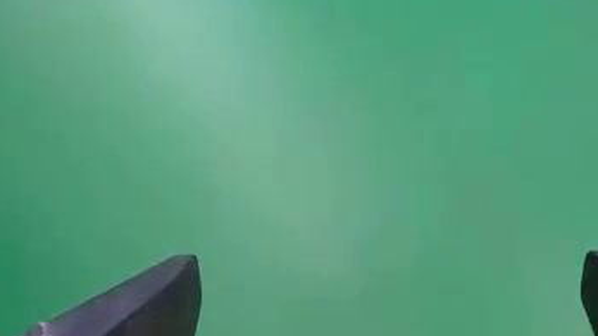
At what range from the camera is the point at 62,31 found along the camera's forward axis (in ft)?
1.085

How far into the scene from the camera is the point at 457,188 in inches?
10.71

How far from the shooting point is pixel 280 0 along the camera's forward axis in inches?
12.20

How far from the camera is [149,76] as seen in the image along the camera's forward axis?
315 mm

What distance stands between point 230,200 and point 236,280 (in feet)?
0.134

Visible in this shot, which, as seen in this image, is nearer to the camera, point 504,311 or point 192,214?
point 504,311

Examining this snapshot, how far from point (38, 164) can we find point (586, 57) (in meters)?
0.296

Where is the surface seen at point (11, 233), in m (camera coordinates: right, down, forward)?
(-0.153, 0.036, 0.313)

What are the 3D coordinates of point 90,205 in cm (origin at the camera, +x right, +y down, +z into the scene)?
(-11.0, 2.1, 30.7)

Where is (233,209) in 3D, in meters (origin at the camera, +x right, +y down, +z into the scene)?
(-0.033, 0.022, 0.292)

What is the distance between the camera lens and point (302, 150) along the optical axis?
0.955ft

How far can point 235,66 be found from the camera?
1.008 feet

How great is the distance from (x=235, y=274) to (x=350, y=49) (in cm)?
13.2

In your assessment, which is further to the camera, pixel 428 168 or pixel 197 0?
pixel 197 0

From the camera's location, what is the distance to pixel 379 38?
0.295 meters

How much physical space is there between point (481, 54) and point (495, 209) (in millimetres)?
81

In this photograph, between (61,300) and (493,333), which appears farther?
(61,300)

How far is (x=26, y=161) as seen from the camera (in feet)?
1.047

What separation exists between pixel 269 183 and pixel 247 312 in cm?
6.6

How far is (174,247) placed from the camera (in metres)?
0.294
